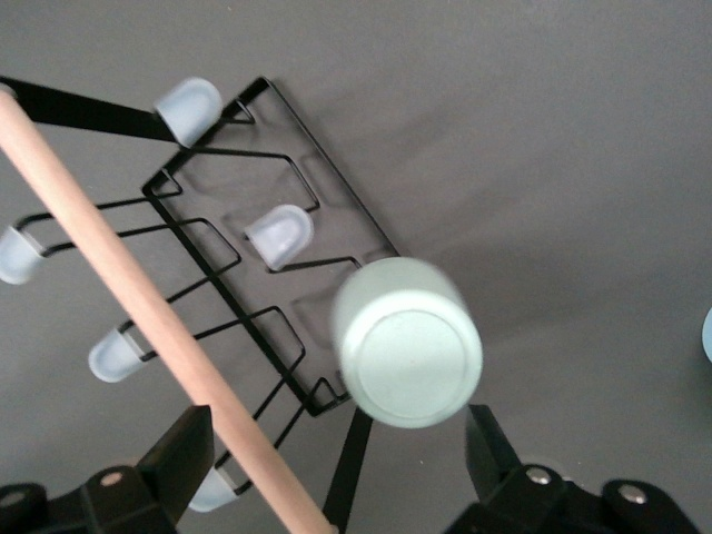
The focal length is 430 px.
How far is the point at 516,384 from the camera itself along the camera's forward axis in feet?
1.084

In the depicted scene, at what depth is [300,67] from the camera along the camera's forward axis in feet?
1.009

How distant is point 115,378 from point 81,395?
24.9 cm

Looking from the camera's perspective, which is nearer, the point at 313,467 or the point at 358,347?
the point at 358,347

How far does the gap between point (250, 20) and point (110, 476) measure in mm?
305

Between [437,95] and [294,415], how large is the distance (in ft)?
0.888

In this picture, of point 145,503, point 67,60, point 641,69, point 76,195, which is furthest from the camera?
point 67,60

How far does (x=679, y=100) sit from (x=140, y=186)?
1.280ft

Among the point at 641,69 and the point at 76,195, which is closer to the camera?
the point at 76,195

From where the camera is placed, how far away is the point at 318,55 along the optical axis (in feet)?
0.998

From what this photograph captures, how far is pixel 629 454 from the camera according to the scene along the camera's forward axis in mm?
329

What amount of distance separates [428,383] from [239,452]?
0.249 ft

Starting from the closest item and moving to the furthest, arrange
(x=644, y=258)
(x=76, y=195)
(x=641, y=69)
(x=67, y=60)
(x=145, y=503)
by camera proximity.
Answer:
(x=145, y=503)
(x=76, y=195)
(x=641, y=69)
(x=644, y=258)
(x=67, y=60)

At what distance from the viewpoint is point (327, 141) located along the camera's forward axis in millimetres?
315

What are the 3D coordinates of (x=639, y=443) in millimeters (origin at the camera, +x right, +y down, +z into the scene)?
(215, 134, 327)

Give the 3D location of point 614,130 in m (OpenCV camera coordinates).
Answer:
(0.173, -0.093, 0.288)

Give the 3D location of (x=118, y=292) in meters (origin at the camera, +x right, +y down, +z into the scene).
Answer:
(-0.088, 0.009, 0.156)

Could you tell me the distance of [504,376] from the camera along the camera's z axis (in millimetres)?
330

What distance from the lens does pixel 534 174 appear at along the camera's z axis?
0.985 ft

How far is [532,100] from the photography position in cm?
29.1

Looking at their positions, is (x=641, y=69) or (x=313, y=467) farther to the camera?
(x=313, y=467)

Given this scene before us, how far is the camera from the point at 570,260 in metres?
0.308

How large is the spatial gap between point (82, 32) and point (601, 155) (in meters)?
0.390
